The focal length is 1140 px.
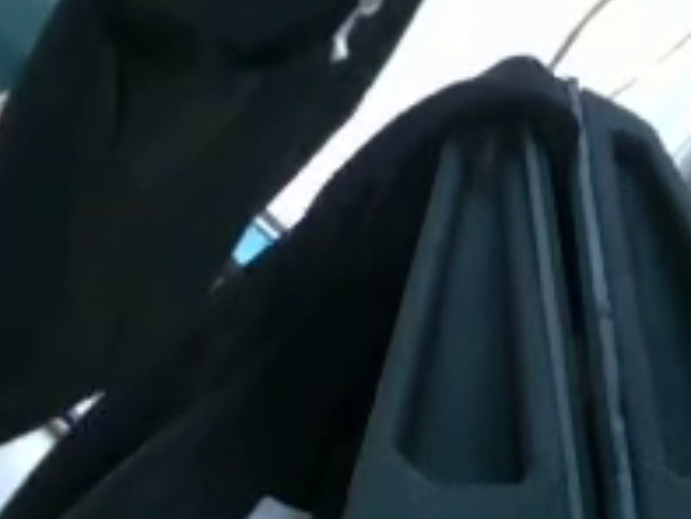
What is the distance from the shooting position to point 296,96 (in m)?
0.692

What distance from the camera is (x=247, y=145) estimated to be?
703 millimetres

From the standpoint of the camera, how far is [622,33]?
1.056 meters

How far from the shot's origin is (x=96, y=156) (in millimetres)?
621

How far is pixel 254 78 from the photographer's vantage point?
2.100ft
